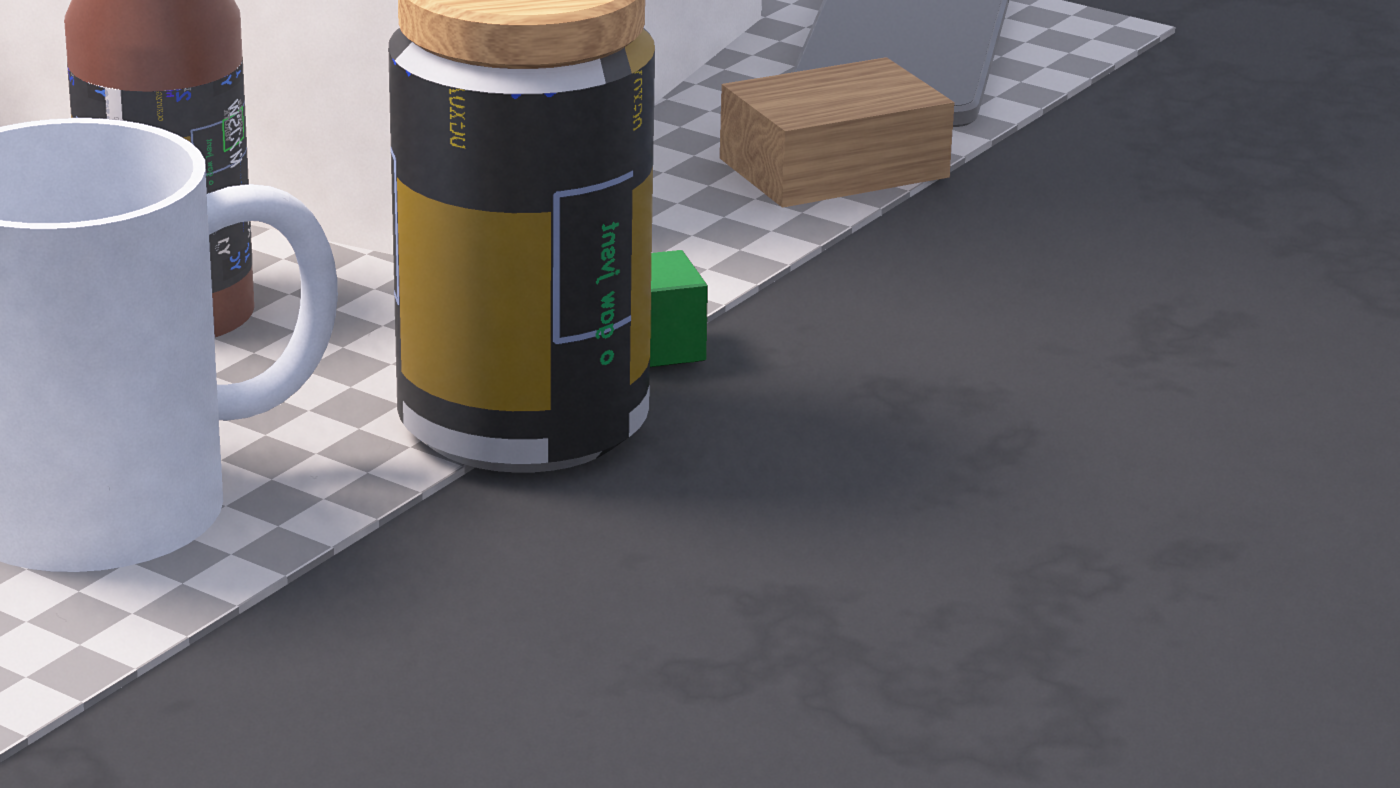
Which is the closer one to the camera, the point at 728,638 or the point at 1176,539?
the point at 728,638

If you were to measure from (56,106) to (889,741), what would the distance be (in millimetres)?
418

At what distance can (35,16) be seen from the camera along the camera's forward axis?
1013 mm

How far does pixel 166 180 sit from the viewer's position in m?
0.827

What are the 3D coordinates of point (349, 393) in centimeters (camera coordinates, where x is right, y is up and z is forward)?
(-10.3, 0.0, 90.6)

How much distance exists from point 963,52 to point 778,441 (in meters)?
0.302

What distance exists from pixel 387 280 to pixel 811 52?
0.236 meters

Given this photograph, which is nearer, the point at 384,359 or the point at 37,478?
the point at 37,478

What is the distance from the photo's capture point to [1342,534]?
0.850 m

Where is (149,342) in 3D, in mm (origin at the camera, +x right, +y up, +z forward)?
(-141, 13, 791)

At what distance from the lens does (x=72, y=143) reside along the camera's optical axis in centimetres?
83.1

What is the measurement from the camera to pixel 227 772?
73.4 centimetres

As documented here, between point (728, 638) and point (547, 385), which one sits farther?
point (547, 385)

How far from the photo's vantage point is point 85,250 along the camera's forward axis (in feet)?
2.530

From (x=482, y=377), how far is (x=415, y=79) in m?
0.085

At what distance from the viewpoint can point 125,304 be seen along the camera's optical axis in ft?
2.567

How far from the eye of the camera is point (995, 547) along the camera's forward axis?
33.02 inches
